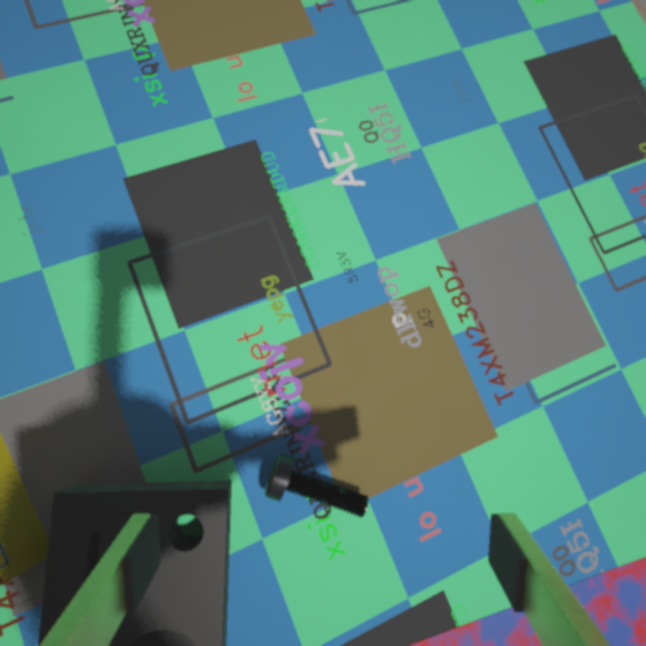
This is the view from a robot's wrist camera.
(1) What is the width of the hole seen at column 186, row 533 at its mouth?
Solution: 1.6 centimeters
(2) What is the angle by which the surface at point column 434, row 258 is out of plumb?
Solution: 90°
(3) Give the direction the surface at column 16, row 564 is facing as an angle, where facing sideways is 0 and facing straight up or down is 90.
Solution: 37°
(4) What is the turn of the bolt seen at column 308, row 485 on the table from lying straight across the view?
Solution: 19°
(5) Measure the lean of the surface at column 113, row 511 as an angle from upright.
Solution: 90°
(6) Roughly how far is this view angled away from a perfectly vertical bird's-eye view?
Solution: 13°
